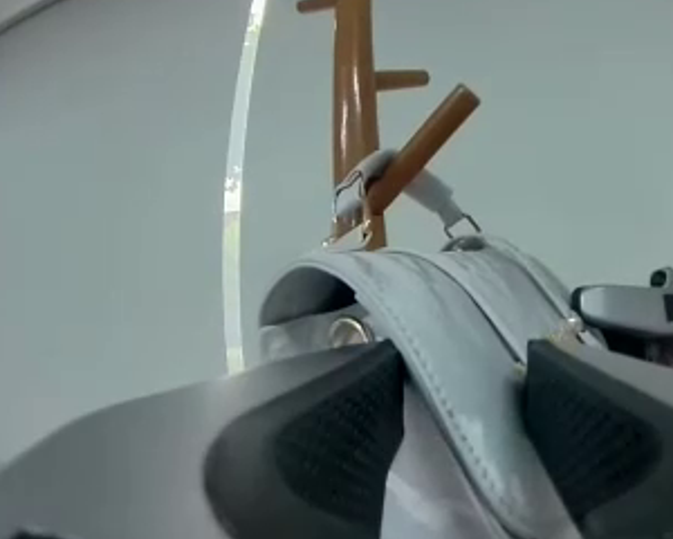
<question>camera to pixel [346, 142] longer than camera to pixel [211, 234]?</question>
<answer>no</answer>
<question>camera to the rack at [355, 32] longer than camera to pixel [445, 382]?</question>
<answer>yes</answer>
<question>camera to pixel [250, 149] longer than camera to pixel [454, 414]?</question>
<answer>yes</answer>
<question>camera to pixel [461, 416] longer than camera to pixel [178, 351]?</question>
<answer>no</answer>
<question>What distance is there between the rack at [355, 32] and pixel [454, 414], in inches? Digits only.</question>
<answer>10.6</answer>
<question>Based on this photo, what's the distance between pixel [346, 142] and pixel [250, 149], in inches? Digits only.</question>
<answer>26.0</answer>
